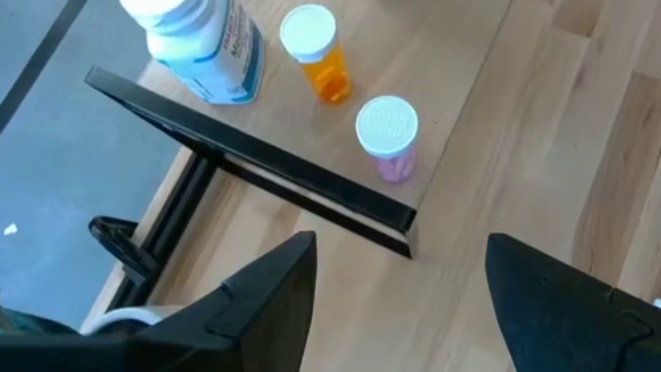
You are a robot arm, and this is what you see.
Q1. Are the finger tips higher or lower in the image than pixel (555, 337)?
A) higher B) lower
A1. A) higher

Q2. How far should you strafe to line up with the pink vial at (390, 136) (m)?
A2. left: 0.002 m

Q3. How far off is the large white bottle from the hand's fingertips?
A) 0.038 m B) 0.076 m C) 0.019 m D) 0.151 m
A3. D) 0.151 m

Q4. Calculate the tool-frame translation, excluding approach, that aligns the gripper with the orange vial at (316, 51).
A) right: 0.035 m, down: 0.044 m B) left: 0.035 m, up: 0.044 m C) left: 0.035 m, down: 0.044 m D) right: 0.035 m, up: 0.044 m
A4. B) left: 0.035 m, up: 0.044 m

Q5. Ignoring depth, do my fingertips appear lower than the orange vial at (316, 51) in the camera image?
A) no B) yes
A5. B) yes

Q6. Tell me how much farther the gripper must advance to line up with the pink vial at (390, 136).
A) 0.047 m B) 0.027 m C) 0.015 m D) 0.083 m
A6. D) 0.083 m

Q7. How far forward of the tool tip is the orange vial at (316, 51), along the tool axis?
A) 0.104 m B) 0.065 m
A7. A) 0.104 m

